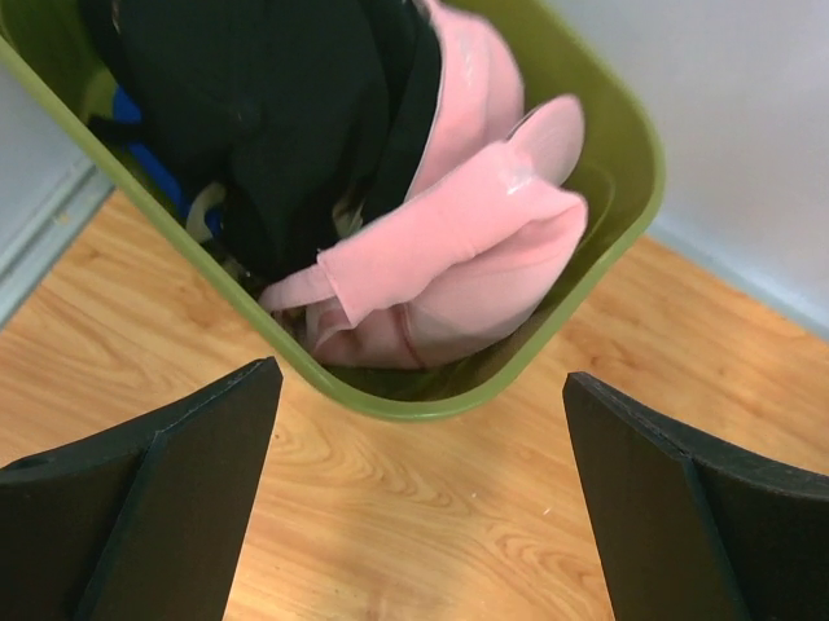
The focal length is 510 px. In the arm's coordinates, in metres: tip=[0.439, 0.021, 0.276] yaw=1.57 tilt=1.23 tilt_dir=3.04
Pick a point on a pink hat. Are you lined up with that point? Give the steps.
Pink hat: pixel (369, 296)
Where the gripper would land if it went straight down: (368, 419)
Error right in the image ≈ -0.007 m
Error up in the image ≈ 0.048 m
Image right, in the arm's axes = (cos(yaw), sin(yaw)) = (cos(1.57), sin(1.57)) = (0.001, 1.000)
Image up, in the arm's axes = (-sin(yaw), cos(yaw)) = (-1.000, 0.001)
Move = error right × image right + error up × image up = -0.007 × (0.001, 1.000) + 0.048 × (-1.000, 0.001) = (-0.048, -0.007) m
Goal = tip + move = (0.439, 0.021) + (-0.048, -0.007) = (0.391, 0.014) m
Length of the move = √((-0.048)² + (-0.007)²) = 0.049 m
Lined up (within 0.02 m)? 0.049 ≥ 0.02, so no
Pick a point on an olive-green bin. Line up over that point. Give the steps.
Olive-green bin: pixel (619, 175)
Where the gripper would land if it went straight down: (368, 419)
Error right in the image ≈ 0.168 m
Error up in the image ≈ 0.180 m
Image right, in the arm's axes = (cos(yaw), sin(yaw)) = (cos(1.57), sin(1.57)) = (0.001, 1.000)
Image up, in the arm's axes = (-sin(yaw), cos(yaw)) = (-1.000, 0.001)
Move = error right × image right + error up × image up = 0.168 × (0.001, 1.000) + 0.180 × (-1.000, 0.001) = (-0.180, 0.168) m
Goal = tip + move = (0.439, 0.021) + (-0.180, 0.168) = (0.259, 0.189) m
Length of the move = √((-0.180)² + 0.168²) = 0.246 m
Lined up already (within 0.02 m)? 0.246 ≥ 0.02, so no
